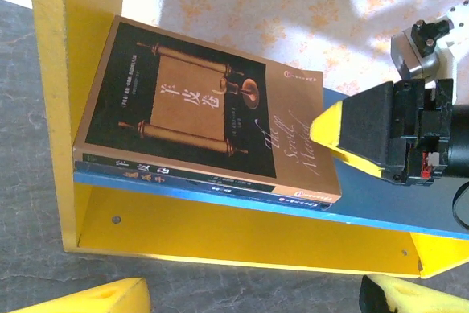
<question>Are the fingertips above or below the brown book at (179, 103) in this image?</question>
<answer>below</answer>
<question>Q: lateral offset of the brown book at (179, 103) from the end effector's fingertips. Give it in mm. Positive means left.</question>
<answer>62</answer>
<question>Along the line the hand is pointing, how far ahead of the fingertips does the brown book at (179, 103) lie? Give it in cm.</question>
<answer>18.3</answer>
